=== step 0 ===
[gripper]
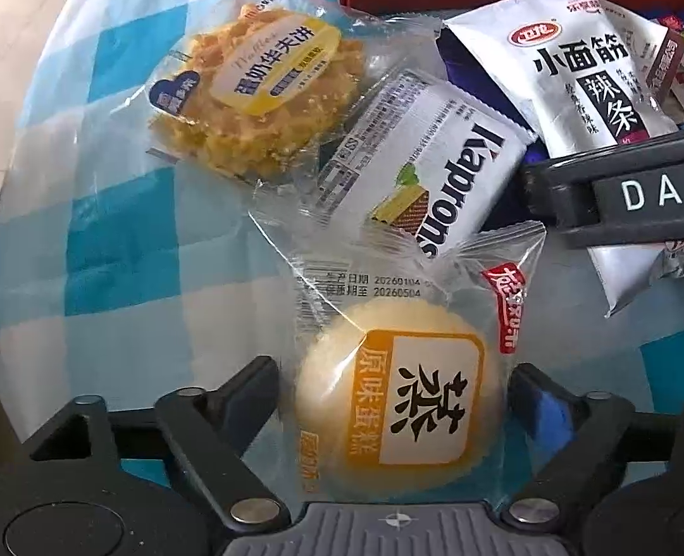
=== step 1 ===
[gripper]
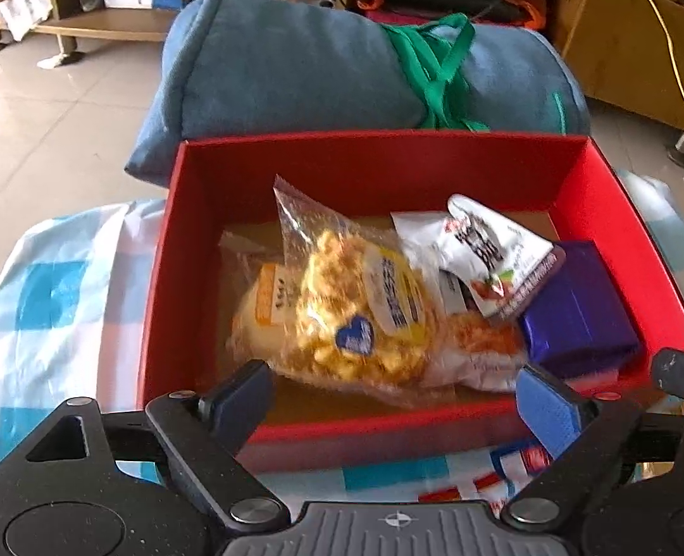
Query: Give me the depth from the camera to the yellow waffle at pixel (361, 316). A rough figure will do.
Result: 214 millimetres.
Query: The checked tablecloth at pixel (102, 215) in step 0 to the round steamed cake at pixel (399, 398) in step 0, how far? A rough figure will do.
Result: 151 millimetres.
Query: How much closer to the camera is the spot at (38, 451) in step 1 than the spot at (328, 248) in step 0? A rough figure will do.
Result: 56 millimetres.
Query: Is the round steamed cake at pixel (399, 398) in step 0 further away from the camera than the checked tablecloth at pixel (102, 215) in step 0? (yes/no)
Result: No.
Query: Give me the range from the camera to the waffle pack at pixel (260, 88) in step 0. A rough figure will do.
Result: 162 millimetres.
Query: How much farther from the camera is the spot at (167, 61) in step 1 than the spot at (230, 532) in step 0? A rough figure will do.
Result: 239 millimetres.
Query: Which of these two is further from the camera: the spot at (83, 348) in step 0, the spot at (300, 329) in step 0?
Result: The spot at (83, 348) in step 0.
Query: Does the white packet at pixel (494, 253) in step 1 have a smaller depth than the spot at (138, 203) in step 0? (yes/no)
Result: No.
